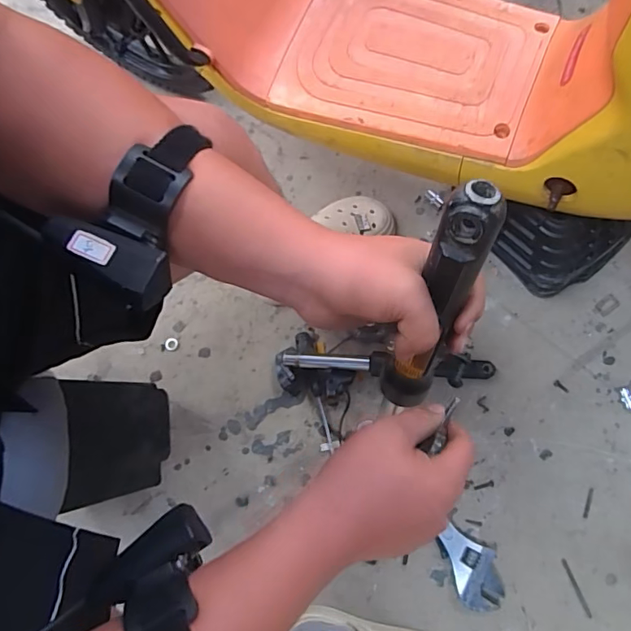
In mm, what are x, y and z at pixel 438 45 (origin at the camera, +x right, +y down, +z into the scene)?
(169, -364, 651)

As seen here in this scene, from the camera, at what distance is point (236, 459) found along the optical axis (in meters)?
0.835

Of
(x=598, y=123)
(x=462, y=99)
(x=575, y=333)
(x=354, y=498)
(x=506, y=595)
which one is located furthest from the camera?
(x=575, y=333)

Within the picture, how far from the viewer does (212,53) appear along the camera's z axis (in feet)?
2.060

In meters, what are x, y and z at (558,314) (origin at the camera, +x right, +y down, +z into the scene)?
(0.444, -0.002, 0.830)

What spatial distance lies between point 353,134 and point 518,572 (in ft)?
2.369

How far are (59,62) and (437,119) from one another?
0.456 m

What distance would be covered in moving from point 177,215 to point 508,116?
0.483 m

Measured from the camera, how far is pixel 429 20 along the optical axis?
0.667 metres

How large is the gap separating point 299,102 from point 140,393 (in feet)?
1.581

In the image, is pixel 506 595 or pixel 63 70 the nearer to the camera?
pixel 63 70

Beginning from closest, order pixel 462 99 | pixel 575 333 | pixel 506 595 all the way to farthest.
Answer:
pixel 462 99
pixel 506 595
pixel 575 333

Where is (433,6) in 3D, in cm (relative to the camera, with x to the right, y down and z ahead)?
(16.7, -42.9, 67.3)

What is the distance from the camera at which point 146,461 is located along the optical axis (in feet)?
2.448

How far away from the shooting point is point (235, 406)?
857 millimetres

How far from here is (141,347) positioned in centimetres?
90.0

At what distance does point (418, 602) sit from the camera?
0.733 meters

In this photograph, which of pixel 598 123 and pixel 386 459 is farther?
pixel 598 123

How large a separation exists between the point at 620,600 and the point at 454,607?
0.270 metres

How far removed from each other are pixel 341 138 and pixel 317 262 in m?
0.443

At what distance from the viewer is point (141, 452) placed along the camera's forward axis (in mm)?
729

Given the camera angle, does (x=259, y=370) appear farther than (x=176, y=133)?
Yes

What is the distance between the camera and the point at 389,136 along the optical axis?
2.114 ft
